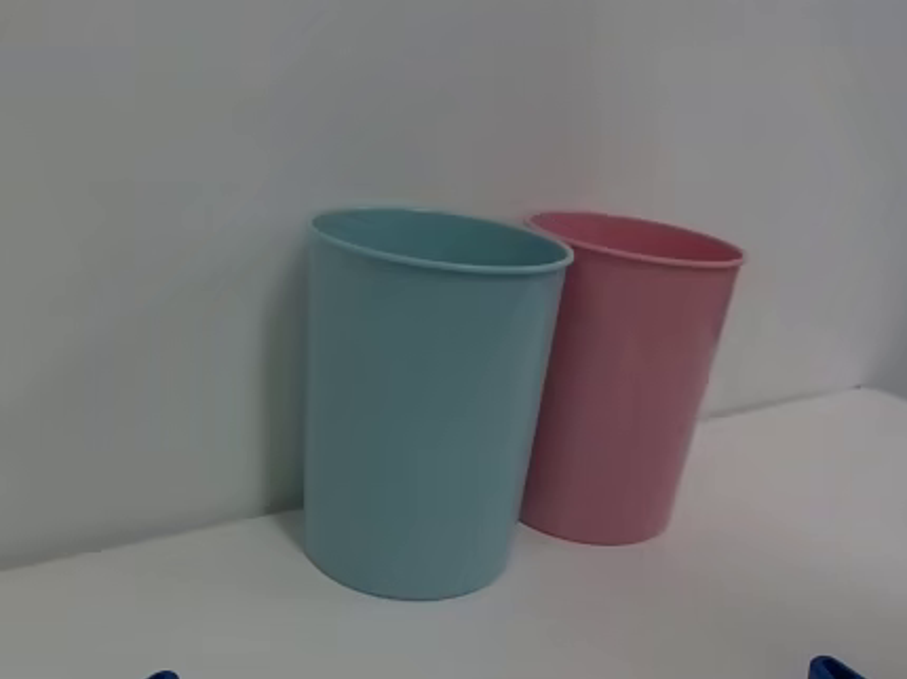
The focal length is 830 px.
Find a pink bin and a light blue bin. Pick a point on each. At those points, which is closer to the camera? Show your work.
Pink bin: pixel (638, 332), depth ≈ 55.9 cm
Light blue bin: pixel (427, 370), depth ≈ 46.8 cm
Comparison: 46.8 < 55.9
Answer: light blue bin
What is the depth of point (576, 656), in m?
0.507
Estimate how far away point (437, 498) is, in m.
0.508
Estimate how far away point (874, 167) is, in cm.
88.7
